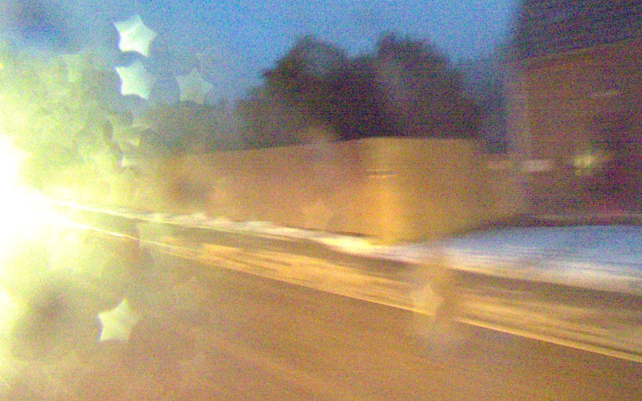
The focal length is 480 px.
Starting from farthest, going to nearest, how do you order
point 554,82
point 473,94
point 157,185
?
point 473,94 → point 157,185 → point 554,82

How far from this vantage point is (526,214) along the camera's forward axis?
38.7 ft

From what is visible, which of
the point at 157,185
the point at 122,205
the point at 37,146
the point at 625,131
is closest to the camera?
the point at 625,131

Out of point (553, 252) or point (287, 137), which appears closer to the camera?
point (553, 252)

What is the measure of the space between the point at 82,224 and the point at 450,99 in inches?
603

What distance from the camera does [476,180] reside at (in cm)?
1056

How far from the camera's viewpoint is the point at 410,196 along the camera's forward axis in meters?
9.12

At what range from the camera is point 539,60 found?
11032 mm

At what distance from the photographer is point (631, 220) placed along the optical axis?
33.4 feet

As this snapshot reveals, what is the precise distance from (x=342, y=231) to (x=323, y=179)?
1.07 metres

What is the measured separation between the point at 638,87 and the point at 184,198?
12.0 meters

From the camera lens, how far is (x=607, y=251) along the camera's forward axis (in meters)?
7.33

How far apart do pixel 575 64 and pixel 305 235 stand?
24.5 feet

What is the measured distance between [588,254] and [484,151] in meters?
3.98

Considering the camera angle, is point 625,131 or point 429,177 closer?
point 429,177

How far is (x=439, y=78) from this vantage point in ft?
65.0

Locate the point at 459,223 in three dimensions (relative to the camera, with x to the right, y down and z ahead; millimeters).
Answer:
(2995, 476, 10106)

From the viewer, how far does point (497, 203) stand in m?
11.1

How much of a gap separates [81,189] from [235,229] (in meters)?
13.7

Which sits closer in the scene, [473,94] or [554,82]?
[554,82]

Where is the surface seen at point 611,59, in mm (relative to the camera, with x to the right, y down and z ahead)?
(6637, -3109, 10227)

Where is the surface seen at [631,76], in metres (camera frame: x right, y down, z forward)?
(6.95, -2.69, 10.04)

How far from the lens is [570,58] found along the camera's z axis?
10665 mm
